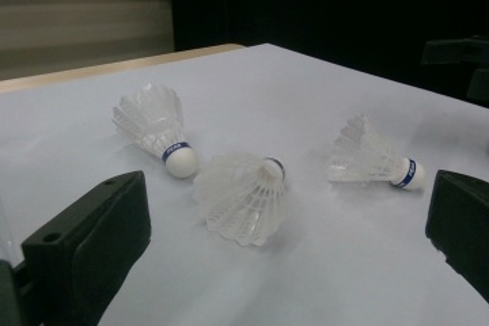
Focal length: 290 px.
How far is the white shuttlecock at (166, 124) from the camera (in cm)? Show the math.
Physical span ≈ 4.9 cm
Opposite edges: (145, 150), (181, 107)
Span in the image = √((181 - 145)² + (150 - 107)²) = 56 px
Depth = focal length · physical span / span in the image = 290 · 4.9 / 56 = 25.4 cm
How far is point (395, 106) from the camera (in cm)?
41.9
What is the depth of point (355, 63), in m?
0.869
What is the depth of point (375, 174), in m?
0.239
